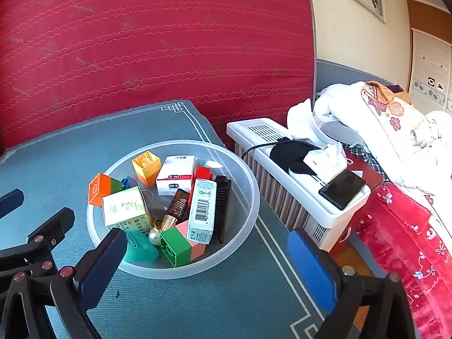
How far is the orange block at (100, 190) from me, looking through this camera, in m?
Approx. 0.211 m
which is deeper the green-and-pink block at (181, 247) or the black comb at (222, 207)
The black comb
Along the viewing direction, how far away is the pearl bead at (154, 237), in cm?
Approx. 20.4 cm
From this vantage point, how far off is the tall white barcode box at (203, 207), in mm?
Approx. 189 mm
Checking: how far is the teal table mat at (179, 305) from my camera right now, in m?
Approx. 0.162 m
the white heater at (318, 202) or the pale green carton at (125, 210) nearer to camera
The pale green carton
